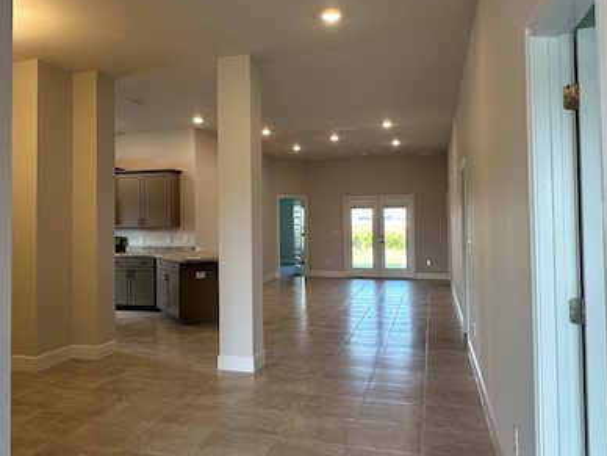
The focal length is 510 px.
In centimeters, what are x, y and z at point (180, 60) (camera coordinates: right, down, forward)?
(-117, -159, 470)

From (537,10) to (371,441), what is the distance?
257cm

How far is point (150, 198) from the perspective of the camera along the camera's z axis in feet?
27.0

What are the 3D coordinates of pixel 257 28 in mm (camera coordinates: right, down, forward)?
(-370, -1566, 3939)

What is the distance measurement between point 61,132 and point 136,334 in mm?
2690

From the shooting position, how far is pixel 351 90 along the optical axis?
19.5ft

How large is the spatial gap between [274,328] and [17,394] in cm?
330

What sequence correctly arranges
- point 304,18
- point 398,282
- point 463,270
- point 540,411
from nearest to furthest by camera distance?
point 540,411, point 304,18, point 463,270, point 398,282

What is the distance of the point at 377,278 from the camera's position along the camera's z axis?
12.6 m

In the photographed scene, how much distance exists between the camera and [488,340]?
3476 mm

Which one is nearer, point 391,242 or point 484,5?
point 484,5

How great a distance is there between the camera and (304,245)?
13.1 m

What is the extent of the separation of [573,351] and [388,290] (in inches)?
340

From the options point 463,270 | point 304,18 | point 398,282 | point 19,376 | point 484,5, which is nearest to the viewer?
point 484,5

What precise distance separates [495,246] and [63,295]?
3.98 m

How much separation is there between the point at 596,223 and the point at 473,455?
1.86 metres

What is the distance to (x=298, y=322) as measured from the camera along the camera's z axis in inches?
281

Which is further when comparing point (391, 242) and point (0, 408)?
point (391, 242)

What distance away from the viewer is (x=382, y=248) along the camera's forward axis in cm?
1275

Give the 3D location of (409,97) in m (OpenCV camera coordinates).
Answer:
(1.30, -1.63, 6.46)

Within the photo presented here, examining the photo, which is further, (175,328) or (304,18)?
(175,328)

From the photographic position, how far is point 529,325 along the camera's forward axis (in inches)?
77.4

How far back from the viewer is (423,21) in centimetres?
395
